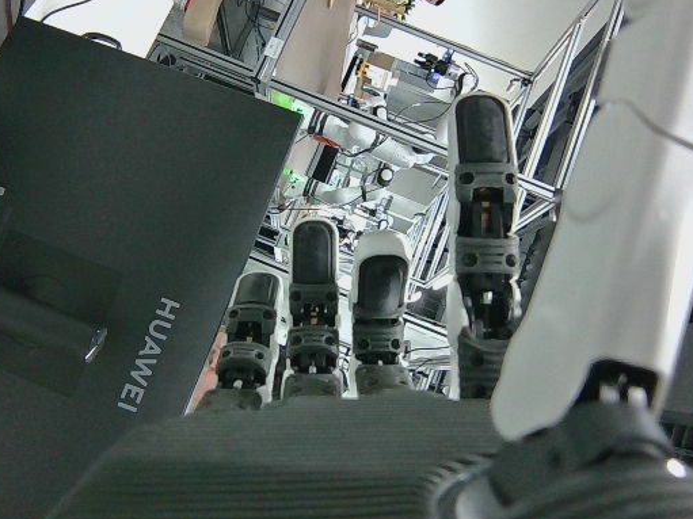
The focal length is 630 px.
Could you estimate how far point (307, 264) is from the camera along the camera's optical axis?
0.731 ft

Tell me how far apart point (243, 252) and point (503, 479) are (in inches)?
20.62

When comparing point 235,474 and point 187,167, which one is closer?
point 235,474

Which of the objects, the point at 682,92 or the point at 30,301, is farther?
the point at 30,301

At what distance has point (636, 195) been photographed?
8.6 centimetres

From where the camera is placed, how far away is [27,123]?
0.606 metres

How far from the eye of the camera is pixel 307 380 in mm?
204

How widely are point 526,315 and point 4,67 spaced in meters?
0.669

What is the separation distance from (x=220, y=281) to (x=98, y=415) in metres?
0.161

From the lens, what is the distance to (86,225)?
588mm

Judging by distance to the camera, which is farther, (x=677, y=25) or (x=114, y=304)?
(x=114, y=304)

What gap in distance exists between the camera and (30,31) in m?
0.629

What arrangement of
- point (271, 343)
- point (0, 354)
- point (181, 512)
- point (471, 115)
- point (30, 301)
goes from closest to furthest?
point (181, 512) → point (471, 115) → point (271, 343) → point (30, 301) → point (0, 354)

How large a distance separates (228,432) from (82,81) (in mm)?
606

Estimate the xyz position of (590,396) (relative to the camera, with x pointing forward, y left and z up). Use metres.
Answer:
(0.088, -0.033, -0.019)

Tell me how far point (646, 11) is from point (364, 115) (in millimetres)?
2238

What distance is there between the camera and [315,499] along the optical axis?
0.084 metres

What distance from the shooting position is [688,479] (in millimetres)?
72

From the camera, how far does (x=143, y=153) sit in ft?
1.969

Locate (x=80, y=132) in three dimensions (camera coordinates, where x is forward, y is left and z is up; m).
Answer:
(0.604, 0.260, 0.125)

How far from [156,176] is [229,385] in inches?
17.36

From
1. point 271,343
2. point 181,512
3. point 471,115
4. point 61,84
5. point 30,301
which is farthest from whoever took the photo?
point 61,84

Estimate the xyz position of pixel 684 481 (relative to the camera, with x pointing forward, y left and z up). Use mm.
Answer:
(71, -37, -24)
